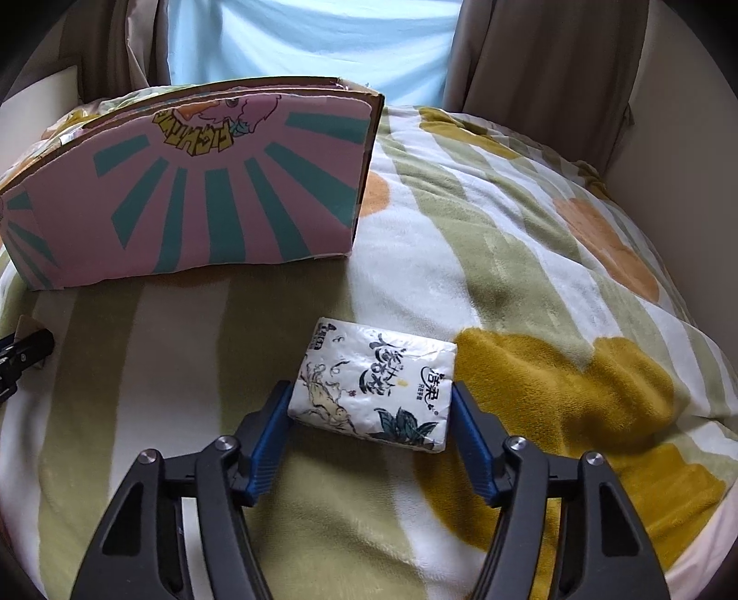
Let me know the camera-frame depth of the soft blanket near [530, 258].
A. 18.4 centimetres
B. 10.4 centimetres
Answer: A
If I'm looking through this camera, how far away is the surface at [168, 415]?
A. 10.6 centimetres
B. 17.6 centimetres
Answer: A
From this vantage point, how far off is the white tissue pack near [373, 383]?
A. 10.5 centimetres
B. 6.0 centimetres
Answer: A
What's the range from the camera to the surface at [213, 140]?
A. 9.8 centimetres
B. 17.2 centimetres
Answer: A
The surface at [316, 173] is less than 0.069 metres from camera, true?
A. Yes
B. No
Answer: B
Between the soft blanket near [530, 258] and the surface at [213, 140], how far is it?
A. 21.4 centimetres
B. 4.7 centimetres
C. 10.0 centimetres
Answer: A
